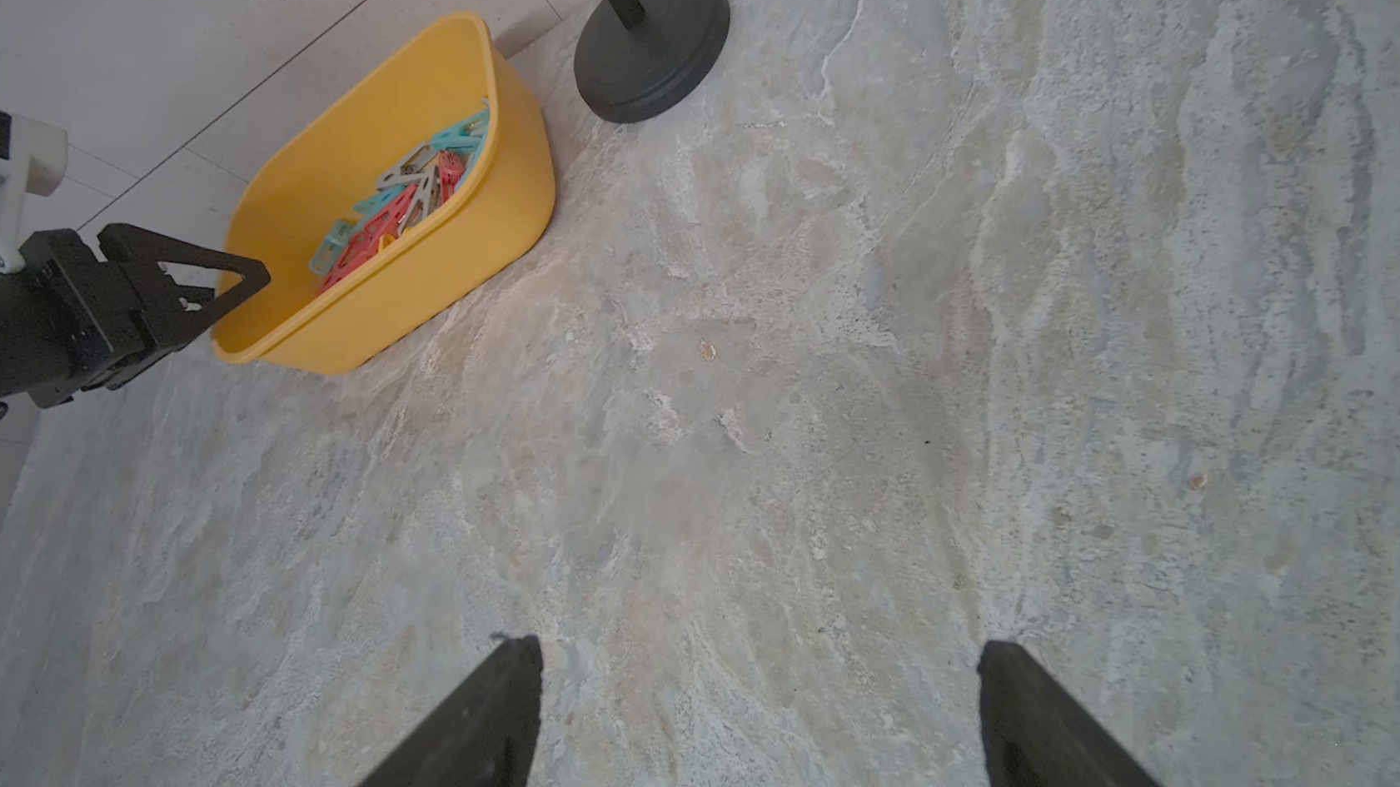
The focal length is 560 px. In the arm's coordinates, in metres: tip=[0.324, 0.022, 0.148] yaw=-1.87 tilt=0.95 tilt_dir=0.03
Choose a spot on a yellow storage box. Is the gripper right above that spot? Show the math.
Yellow storage box: pixel (306, 329)
Spot straight below the gripper: (909, 636)
Gap right in the picture ~ -0.341 m
Gap up in the picture ~ 0.155 m
Picture right, in the arm's axes = (cos(yaw), sin(yaw)) = (cos(-1.87), sin(-1.87)) = (-0.295, -0.956)
Picture up, in the arm's axes = (-sin(yaw), cos(yaw)) = (0.956, -0.295)
Move = gap right * picture right + gap up * picture up = -0.341 * (-0.295, -0.956) + 0.155 * (0.956, -0.295) = (0.249, 0.280) m
Target = tip + move = (0.324, 0.022) + (0.249, 0.280) = (0.573, 0.302) m
Length of the move = sqrt(0.249**2 + 0.280**2) = 0.375 m
Lined up (within 0.02 m)? 0.375 >= 0.02, so no
